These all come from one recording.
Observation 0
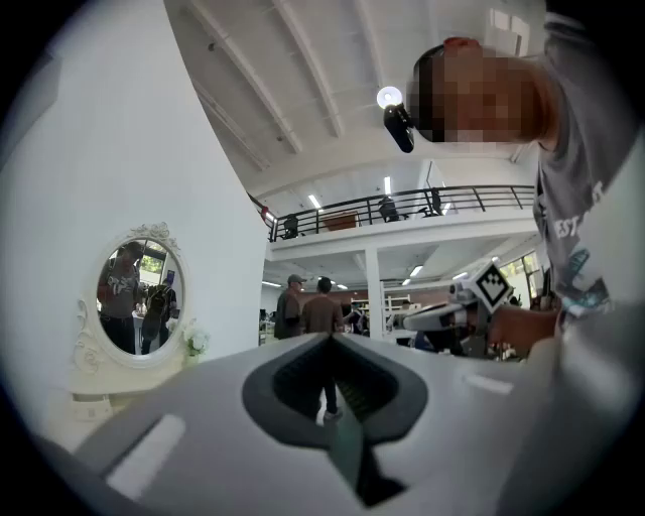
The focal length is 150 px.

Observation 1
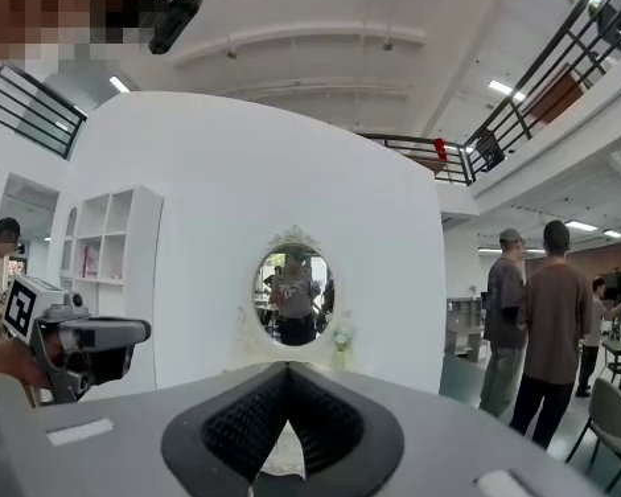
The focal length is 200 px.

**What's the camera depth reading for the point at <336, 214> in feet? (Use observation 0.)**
approximately 12.4 ft

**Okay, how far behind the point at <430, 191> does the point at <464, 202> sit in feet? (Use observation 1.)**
approximately 4.1 ft

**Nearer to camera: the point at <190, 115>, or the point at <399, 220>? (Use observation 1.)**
the point at <399, 220>

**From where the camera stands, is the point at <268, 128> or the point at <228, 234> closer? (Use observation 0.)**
the point at <228, 234>

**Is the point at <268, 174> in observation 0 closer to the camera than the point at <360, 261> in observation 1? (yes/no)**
no

